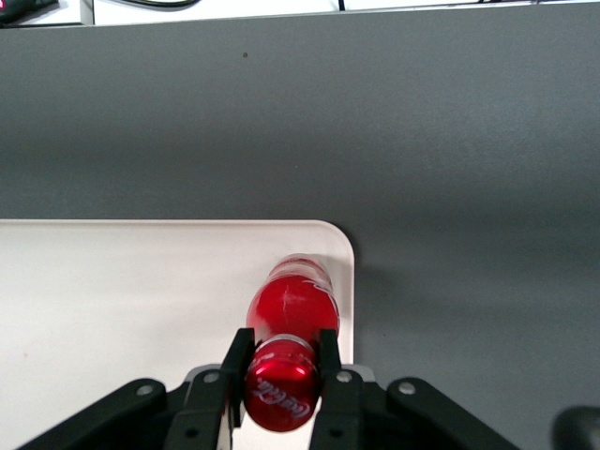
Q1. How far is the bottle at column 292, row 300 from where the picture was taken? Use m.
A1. 0.177

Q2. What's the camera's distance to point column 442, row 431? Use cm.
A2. 8.3

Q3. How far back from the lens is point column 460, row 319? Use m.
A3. 0.318

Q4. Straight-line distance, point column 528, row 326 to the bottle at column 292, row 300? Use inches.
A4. 9.9

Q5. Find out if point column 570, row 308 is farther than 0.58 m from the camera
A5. No.

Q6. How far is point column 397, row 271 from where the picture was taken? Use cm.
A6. 32.0

